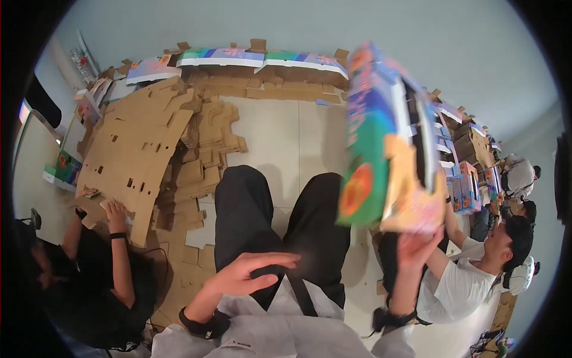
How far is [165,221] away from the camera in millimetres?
690

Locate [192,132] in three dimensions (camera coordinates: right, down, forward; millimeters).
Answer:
(-442, -209, 719)

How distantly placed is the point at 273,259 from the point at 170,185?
0.69 m

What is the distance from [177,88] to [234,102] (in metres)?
0.35

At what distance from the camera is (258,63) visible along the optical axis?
774mm

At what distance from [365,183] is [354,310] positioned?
70.6 centimetres

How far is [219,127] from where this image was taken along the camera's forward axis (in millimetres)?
829

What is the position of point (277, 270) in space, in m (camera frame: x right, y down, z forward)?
(-0.032, 0.219, 0.400)

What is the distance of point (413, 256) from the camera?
12.12 inches

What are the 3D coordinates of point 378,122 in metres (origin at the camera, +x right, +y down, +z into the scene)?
(0.136, -0.087, 0.250)

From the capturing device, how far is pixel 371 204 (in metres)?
0.22

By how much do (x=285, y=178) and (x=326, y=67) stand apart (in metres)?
0.60

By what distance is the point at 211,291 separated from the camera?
0.25 m

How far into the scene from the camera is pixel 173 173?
0.71 m

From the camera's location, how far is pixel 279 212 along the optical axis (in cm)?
80.4

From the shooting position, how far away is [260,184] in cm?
43.0
